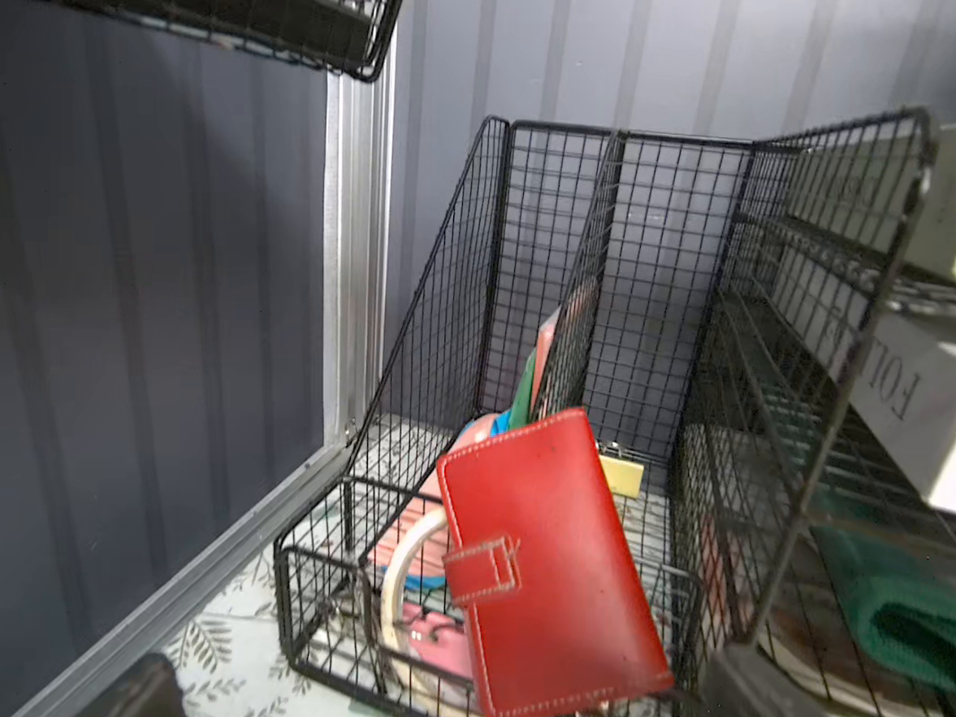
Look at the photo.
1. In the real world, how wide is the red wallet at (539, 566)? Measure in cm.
I'd say 7.4 cm.
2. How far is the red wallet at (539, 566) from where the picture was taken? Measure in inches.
8.7 in, roughly.
